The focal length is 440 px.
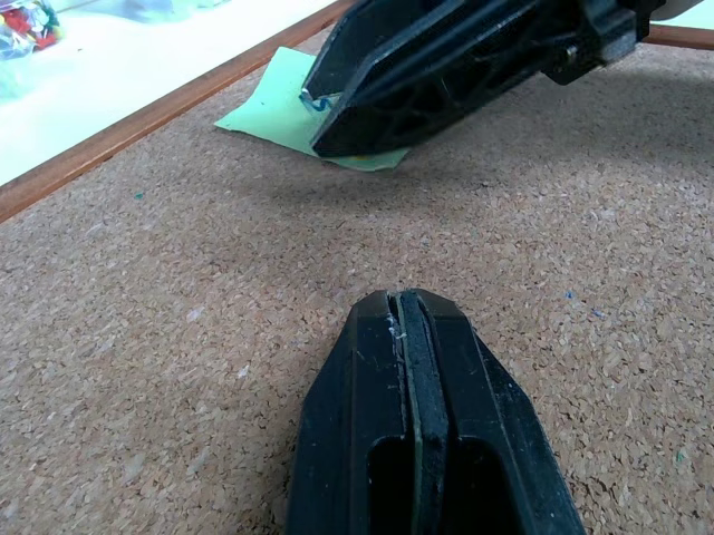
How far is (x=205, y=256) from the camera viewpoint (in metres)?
0.131

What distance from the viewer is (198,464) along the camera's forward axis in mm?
89

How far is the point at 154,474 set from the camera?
0.088 metres

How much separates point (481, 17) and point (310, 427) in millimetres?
107

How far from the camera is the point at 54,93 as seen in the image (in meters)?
0.258

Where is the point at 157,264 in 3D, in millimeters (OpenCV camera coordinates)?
(-60, -2, 130)

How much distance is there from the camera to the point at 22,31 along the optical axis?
0.297m

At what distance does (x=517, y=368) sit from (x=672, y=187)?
8.6cm

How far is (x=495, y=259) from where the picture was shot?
121 millimetres

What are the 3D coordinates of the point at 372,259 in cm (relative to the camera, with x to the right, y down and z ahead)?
(0.4, -0.3, 12.5)

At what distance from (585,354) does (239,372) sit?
0.260 feet

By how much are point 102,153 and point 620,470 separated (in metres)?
0.196

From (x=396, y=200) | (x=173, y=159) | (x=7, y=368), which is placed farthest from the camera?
(x=173, y=159)

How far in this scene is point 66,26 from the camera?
0.343 m

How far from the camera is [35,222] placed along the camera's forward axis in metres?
0.149

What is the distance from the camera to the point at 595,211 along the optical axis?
5.12 inches

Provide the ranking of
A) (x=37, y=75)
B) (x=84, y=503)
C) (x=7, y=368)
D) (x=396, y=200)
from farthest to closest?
(x=37, y=75) > (x=396, y=200) > (x=7, y=368) > (x=84, y=503)

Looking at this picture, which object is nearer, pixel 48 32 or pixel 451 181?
pixel 451 181

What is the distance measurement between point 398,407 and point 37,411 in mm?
89

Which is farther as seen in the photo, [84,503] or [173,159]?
[173,159]

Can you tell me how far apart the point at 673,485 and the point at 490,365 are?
4.1cm

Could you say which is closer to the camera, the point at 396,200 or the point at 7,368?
the point at 7,368

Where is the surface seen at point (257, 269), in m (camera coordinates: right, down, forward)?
(-0.029, 0.000, 0.125)
